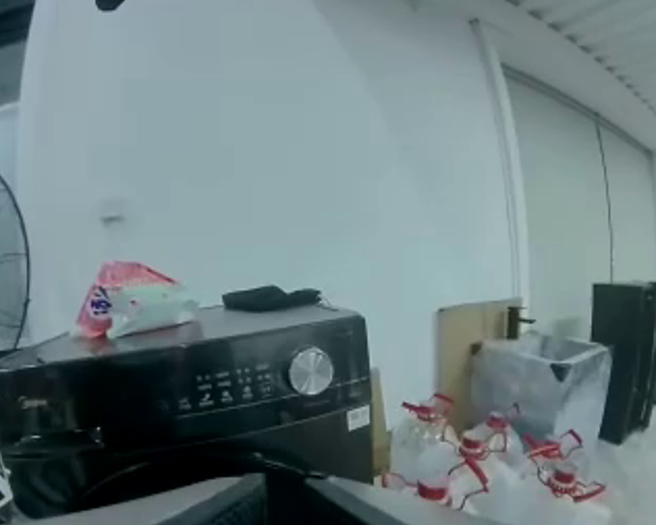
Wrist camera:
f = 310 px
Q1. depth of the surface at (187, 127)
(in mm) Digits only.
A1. 1132

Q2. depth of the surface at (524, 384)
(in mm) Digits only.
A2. 1210

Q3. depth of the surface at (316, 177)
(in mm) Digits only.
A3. 1308

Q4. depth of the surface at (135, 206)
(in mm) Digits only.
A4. 1047

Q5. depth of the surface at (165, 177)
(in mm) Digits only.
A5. 1091

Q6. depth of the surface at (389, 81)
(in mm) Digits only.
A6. 1493

